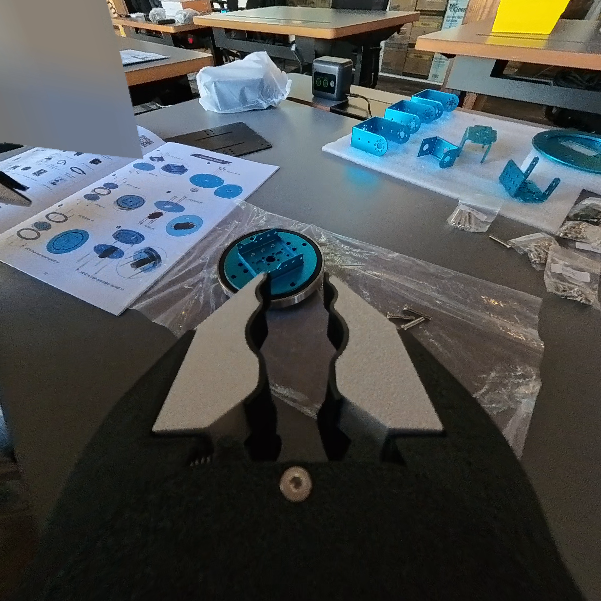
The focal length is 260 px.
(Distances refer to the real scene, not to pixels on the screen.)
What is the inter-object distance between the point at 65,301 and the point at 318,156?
35.8cm

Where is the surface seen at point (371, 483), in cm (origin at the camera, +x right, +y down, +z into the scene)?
(1.3, 3.5, 4.9)

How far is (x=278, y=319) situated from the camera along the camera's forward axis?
0.692ft

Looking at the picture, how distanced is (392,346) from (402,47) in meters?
4.75

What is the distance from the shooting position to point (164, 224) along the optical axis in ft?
0.97

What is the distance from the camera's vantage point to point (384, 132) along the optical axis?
1.349ft

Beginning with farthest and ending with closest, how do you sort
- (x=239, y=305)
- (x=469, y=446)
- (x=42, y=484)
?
(x=42, y=484)
(x=239, y=305)
(x=469, y=446)

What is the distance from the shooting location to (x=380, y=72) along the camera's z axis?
3621 mm

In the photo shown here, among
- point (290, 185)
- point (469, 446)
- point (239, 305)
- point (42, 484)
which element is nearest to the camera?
point (469, 446)

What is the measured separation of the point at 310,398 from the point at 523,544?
0.432 feet

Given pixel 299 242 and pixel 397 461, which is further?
pixel 299 242

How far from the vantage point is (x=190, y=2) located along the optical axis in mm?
2284

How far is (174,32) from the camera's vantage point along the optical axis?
196.4 cm

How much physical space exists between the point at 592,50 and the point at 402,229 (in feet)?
3.59

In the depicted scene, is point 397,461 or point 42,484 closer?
point 397,461

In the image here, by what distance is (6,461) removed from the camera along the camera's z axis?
0.16m

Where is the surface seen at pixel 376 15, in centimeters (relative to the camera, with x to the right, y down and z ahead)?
(42.1, -157.6, 146.9)

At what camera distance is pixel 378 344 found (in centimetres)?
8.7

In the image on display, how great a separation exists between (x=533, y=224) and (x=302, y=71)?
1636 millimetres

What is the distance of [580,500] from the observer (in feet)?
0.43

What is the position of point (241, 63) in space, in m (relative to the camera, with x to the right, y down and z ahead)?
(-0.113, -0.454, 0.508)

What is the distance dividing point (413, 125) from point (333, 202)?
23.7 centimetres

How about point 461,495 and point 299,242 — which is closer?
point 461,495
